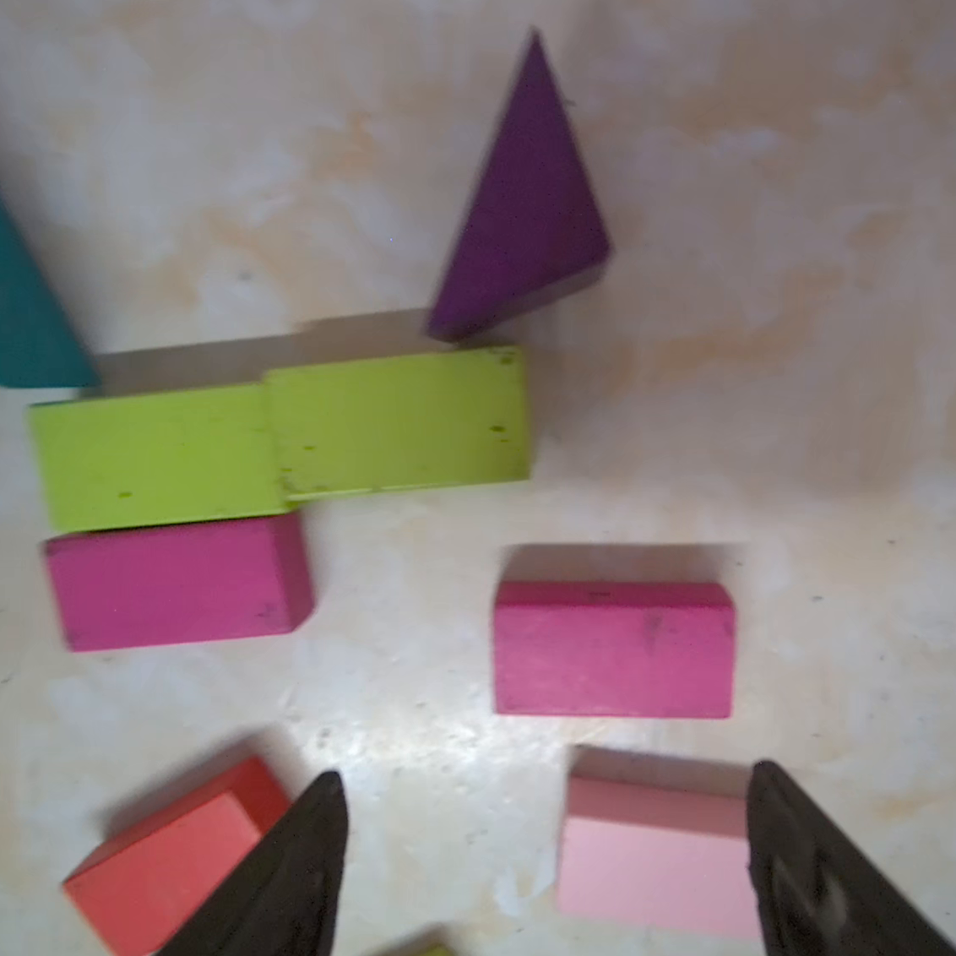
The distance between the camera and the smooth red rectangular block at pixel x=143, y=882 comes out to 15.7cm.
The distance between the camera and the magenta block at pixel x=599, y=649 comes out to 13.9cm.
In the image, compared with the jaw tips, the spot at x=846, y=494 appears higher.
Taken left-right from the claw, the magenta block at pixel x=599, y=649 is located 1.4cm right.
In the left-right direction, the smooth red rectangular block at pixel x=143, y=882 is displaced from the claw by 11.0cm left.
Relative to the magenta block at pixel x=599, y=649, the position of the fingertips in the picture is lower.
